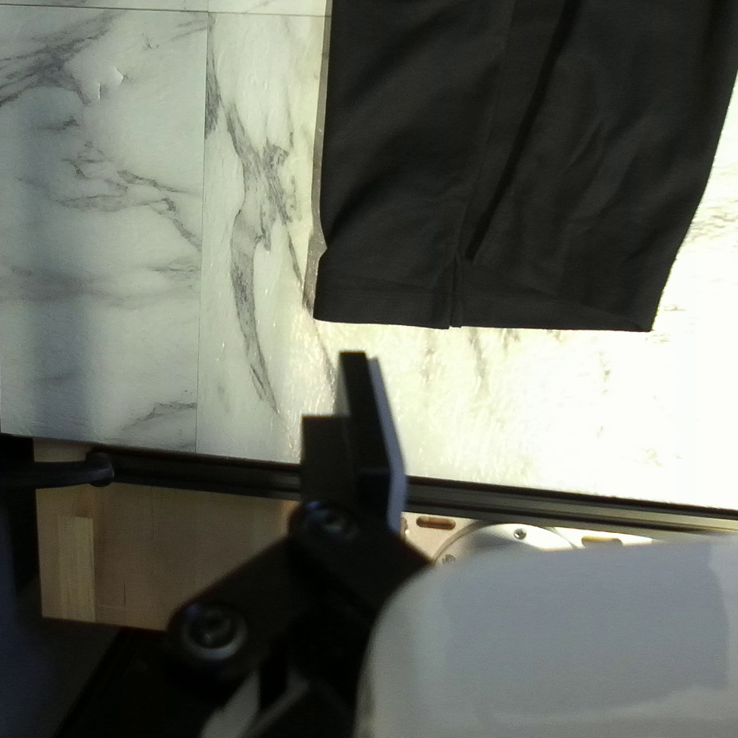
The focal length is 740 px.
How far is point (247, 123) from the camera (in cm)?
49.7
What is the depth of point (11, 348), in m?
0.564
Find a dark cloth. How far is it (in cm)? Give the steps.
Position in the image: (525, 113)
Endpoints: (321, 159), (710, 165)
Span in pixels = sqrt((710 - 321)^2 + (165 - 159)^2) = 389 px
True span: about 24.3 cm
Distance from the camera = focal length * true span / span in pixels = 740 * 24.3 / 389 = 46.2 cm
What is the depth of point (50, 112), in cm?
51.3
